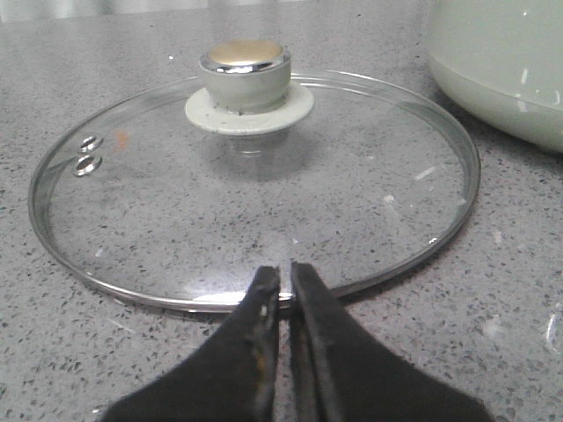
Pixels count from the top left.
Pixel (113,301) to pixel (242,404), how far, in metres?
The distance is about 0.138 metres.
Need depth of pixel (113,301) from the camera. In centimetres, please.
Roughly 17.5 centimetres from the viewpoint.
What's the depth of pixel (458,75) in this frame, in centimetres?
Approximately 24.8 centimetres.
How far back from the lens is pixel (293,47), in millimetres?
The camera is 434 millimetres from pixel (293,47).
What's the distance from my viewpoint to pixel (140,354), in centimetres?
Estimated at 15.4 centimetres.
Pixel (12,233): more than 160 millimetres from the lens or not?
yep
